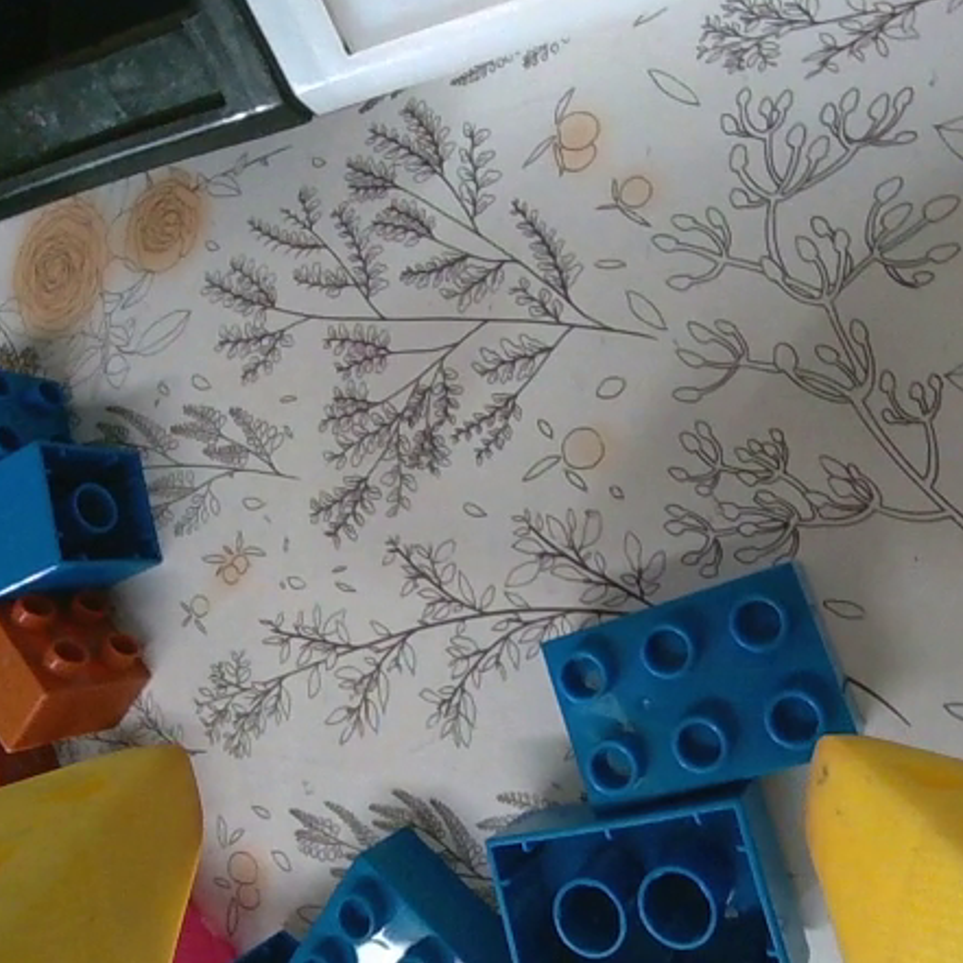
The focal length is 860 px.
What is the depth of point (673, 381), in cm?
17.2
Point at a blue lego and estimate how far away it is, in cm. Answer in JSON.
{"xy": [402, 920], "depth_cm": 16.5}
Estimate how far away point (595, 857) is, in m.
0.151
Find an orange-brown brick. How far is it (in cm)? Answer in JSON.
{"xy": [46, 667], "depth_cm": 19.9}
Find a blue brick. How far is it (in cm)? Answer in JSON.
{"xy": [697, 691], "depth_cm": 14.4}
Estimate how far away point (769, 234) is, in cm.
16.6
